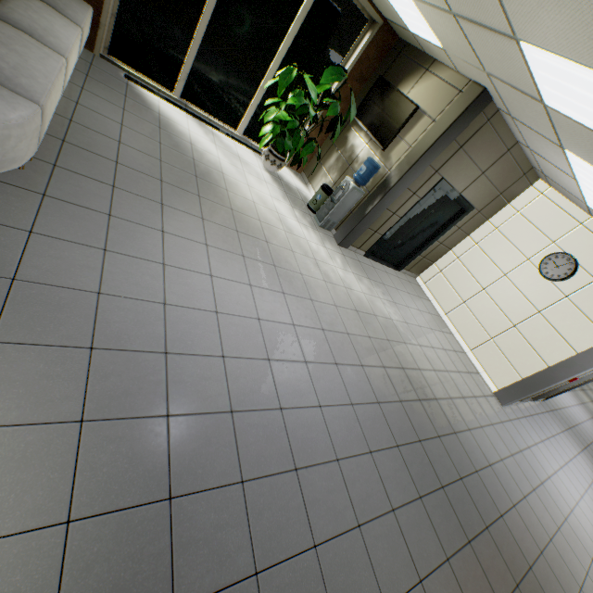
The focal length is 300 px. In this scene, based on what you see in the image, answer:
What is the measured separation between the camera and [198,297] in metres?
2.95

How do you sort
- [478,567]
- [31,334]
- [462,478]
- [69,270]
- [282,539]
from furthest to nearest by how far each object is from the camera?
1. [462,478]
2. [478,567]
3. [69,270]
4. [282,539]
5. [31,334]

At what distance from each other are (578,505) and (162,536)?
720cm

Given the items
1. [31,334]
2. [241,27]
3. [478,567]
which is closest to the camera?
[31,334]

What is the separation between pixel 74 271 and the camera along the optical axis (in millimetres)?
2336

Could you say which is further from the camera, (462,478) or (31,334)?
(462,478)

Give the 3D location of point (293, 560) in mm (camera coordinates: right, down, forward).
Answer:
(-22, 1776, 1998)

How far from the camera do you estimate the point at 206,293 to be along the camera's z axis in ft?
9.99

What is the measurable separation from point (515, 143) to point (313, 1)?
4.38m

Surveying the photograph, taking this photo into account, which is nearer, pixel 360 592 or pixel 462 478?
pixel 360 592

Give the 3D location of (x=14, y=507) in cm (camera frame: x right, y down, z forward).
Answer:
(-135, 101, 142)

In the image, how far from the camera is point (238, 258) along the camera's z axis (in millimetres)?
3750

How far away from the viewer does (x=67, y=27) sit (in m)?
3.49

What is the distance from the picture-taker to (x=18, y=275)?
2.07m

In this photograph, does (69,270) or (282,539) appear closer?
(282,539)

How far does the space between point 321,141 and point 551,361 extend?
6.70m

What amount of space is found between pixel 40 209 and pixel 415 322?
5.91 metres

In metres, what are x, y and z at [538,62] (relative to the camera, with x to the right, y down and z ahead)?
(2.21, -2.14, 2.71)

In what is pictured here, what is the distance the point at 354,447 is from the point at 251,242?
285 centimetres

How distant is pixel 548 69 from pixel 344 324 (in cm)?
334

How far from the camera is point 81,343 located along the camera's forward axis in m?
2.04

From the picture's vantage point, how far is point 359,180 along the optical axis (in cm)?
553

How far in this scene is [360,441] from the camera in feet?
10.0
